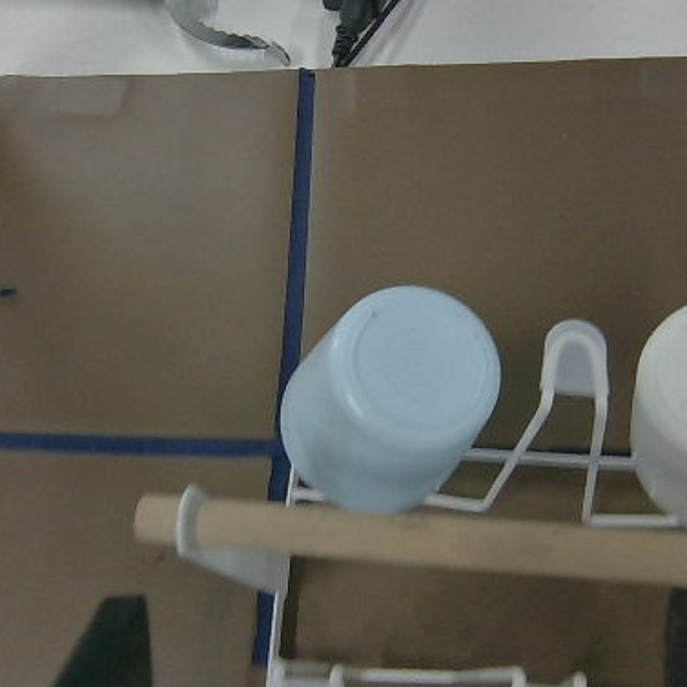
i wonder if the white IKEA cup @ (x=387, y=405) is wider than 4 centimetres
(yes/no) yes
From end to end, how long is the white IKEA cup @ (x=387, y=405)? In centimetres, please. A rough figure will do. 8 centimetres
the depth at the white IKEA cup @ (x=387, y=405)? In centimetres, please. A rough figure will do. 27 centimetres
